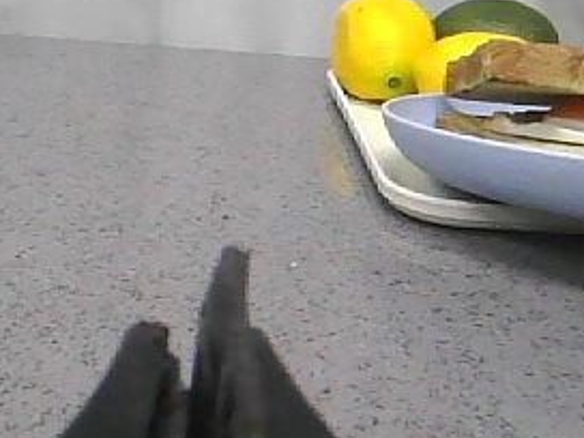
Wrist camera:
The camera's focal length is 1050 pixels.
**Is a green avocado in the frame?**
Yes

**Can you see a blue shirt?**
No

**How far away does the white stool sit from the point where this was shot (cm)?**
Not in this picture

